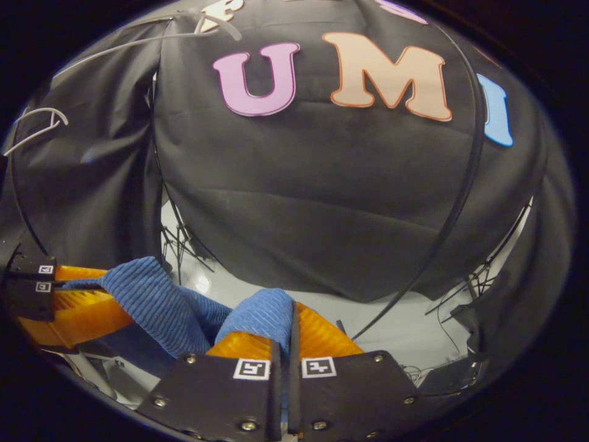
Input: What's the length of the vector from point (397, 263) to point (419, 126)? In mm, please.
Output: 567 mm
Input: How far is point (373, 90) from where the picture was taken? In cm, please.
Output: 37.1 cm
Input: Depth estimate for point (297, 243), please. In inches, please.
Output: 30.0 in
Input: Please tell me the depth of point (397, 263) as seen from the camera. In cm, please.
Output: 69.0 cm
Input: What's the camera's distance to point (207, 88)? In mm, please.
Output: 482 mm
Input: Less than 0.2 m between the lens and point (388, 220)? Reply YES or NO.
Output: NO
